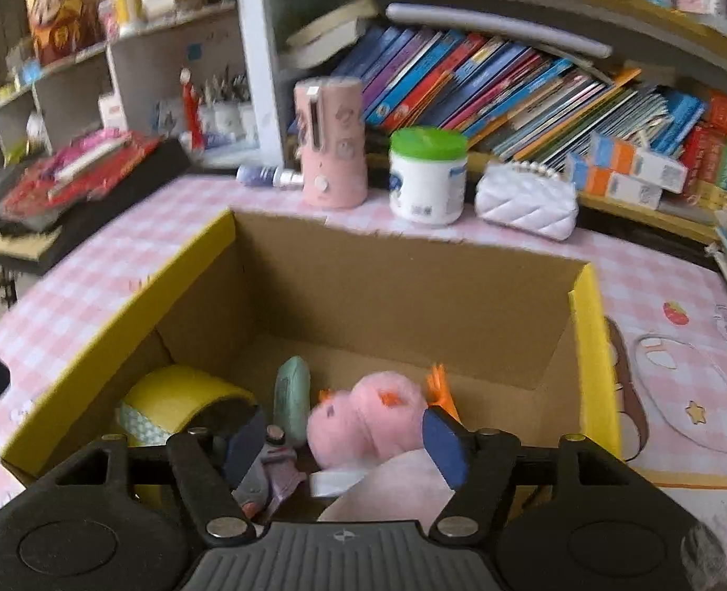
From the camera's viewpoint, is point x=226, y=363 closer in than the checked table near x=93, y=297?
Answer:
yes
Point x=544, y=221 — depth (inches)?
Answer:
Roughly 16.6 in from the viewpoint.
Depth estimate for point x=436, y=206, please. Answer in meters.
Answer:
0.444 m, roughly.
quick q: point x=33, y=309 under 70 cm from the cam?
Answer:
yes
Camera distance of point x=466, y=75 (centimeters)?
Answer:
About 48.9 cm.
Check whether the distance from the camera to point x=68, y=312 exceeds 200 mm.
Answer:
yes
